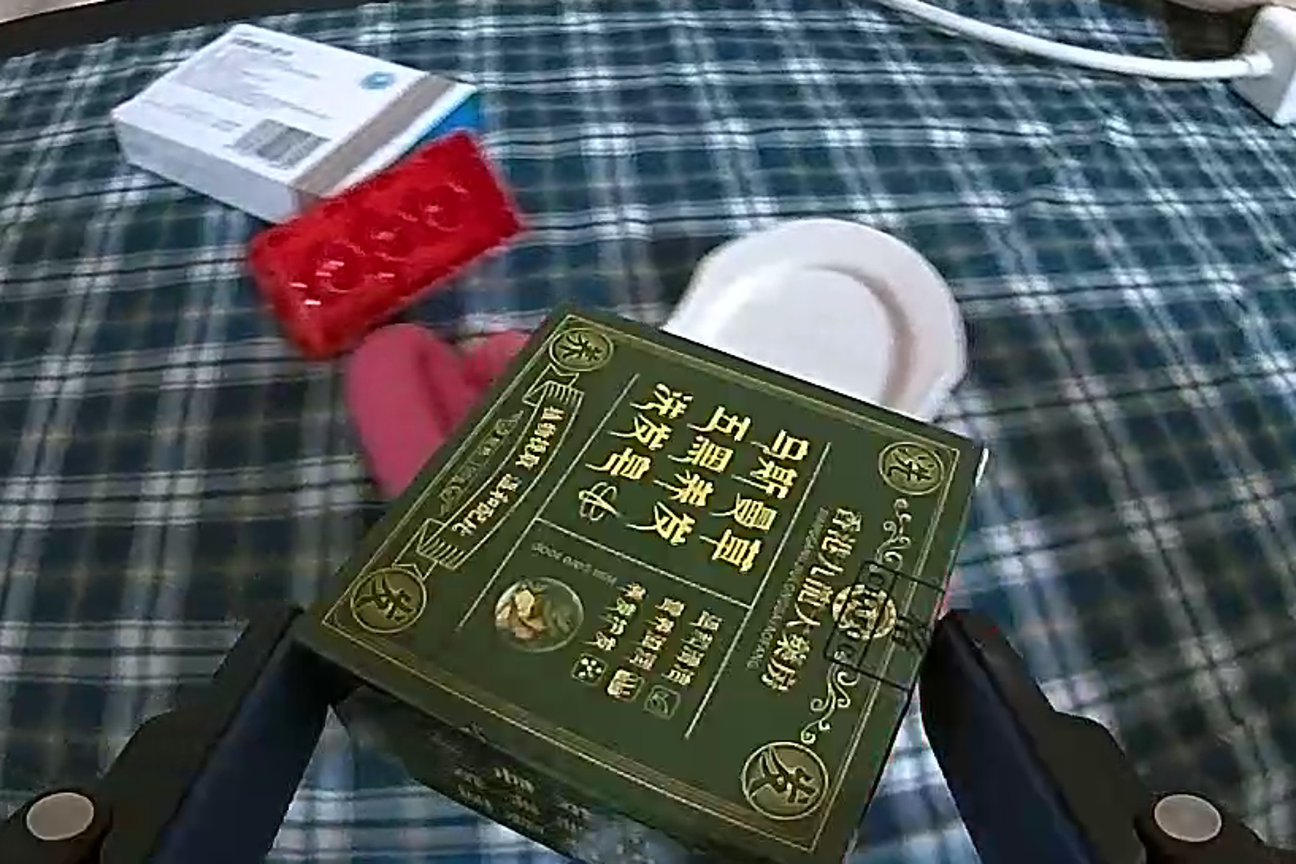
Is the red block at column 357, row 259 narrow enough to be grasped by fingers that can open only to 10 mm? no
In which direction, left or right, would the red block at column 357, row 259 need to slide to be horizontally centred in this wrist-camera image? right
